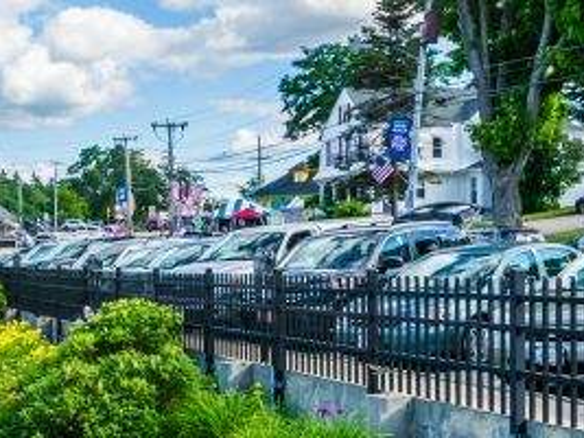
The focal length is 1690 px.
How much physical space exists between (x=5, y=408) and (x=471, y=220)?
149 feet

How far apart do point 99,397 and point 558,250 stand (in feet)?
33.8

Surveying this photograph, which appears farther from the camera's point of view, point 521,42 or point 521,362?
point 521,42

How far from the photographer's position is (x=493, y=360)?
932cm

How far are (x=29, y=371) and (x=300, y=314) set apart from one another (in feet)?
6.86

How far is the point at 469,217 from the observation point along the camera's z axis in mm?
57447

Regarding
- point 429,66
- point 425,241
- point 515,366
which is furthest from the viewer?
point 429,66

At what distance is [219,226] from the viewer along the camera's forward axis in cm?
7777

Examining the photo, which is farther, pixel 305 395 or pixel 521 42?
pixel 521 42

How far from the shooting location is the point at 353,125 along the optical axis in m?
74.8

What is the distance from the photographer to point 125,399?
1044 cm

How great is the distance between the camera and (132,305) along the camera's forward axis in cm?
1128

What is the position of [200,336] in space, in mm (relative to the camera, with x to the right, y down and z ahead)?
(-797, 1013, 14745)

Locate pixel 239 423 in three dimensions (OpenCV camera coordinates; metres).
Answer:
(-0.33, 1.26, 10.57)

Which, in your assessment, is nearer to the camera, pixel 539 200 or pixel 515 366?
pixel 515 366

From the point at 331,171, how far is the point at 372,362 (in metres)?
70.1

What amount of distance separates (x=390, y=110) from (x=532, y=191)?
12.3 meters

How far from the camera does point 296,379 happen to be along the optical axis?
39.7ft

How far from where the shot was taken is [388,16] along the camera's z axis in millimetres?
78387

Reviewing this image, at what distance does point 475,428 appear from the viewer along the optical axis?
9.25 m

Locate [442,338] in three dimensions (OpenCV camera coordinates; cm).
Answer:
(83, 68, 997)

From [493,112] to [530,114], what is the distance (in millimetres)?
2226

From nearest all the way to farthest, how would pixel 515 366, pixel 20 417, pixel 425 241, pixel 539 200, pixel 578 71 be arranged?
pixel 515 366 < pixel 20 417 < pixel 425 241 < pixel 578 71 < pixel 539 200
